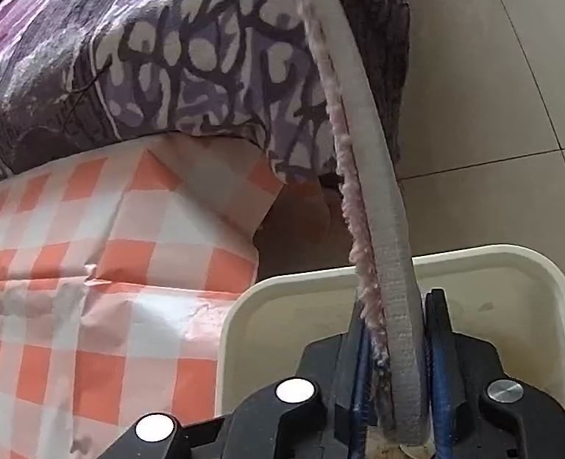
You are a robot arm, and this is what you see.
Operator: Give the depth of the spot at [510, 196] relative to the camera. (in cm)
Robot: Approximately 52.8 cm.
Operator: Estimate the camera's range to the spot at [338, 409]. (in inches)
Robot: About 3.1 in from the camera.
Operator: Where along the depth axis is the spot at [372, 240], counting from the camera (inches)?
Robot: It's about 3.7 in away.
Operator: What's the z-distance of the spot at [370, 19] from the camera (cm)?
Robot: The camera is 40.5 cm from the spot at [370, 19].
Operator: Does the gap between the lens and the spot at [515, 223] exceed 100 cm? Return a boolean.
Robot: False
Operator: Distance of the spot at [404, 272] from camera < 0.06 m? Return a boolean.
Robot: False
